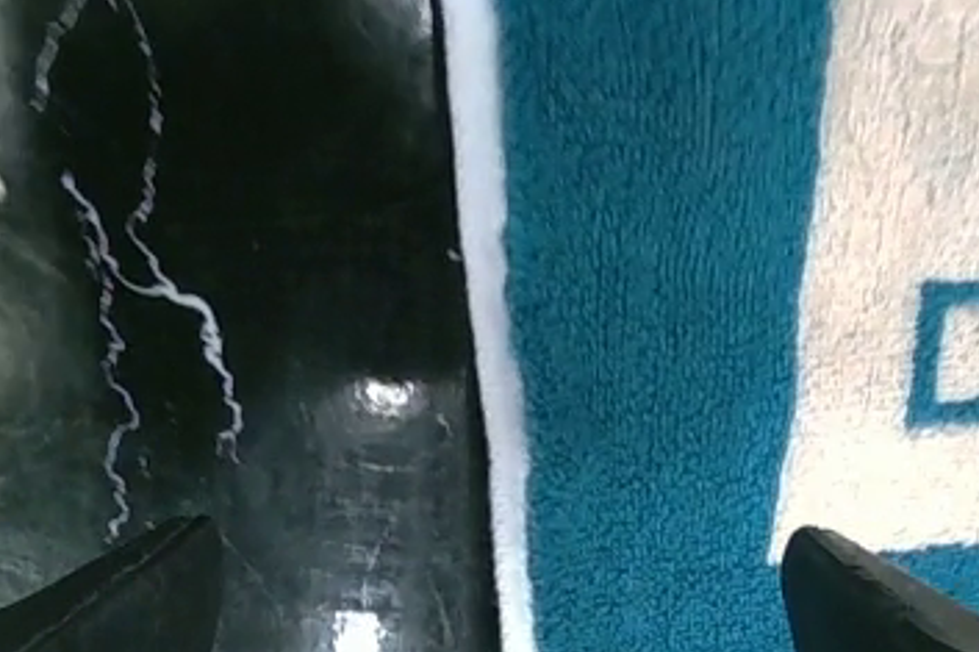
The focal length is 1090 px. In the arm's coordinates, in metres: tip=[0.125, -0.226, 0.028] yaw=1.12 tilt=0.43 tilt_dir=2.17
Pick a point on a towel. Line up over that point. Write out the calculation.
Towel: pixel (927, 104)
Spot straight below the gripper: (479, 502)
Gap right in the image ~ 0.065 m
Gap up in the image ~ 0.056 m
Image right, in the arm's axes = (cos(yaw), sin(yaw)) = (cos(1.12), sin(1.12)) = (0.436, 0.900)
Image up, in the arm's axes = (-sin(yaw), cos(yaw)) = (-0.900, 0.436)
Move = gap right * image right + gap up * image up = 0.065 * (0.436, 0.900) + 0.056 * (-0.900, 0.436) = (-0.022, 0.083) m
New position = tip + move = (0.125, -0.226) + (-0.022, 0.083) = (0.103, -0.143) m
Distance to move = sqrt((-0.022)**2 + 0.083**2) = 0.086 m
Lined up before moving (within 0.02 m)? 0.086 >= 0.02, so no
